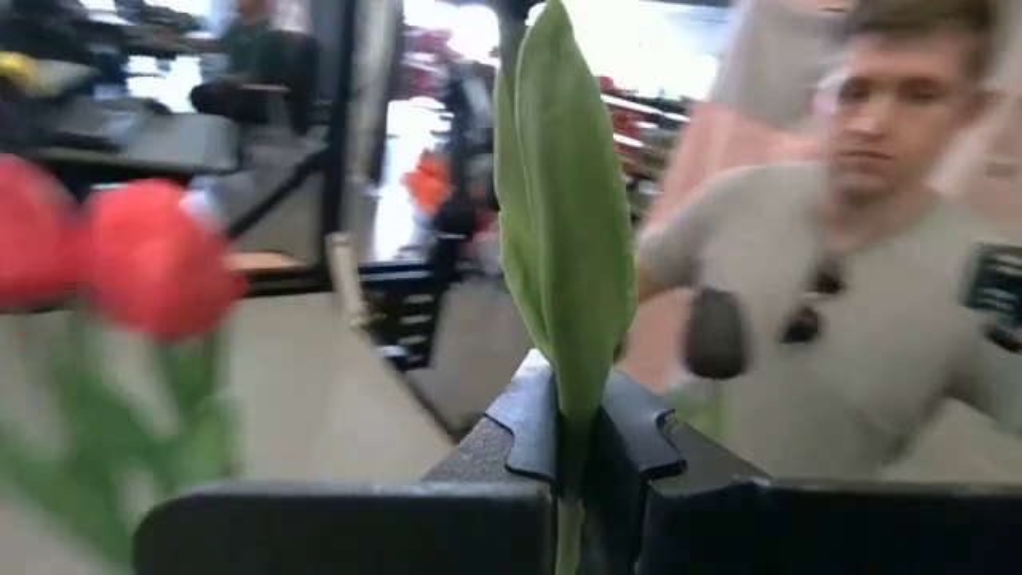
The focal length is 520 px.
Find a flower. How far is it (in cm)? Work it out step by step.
Location: (165, 286)
Opposite edges: (159, 181), (167, 339)
Apparent span = √((167 − 159)² + (339 − 181)²) = 158 px
True span ≈ 4.7 cm
Distance from the camera = focal length × true span ÷ apparent span = 520 × 4.7 ÷ 158 = 15.5 cm
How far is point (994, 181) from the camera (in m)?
1.385
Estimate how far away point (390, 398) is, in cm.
62.7
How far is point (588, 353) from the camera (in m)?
0.083
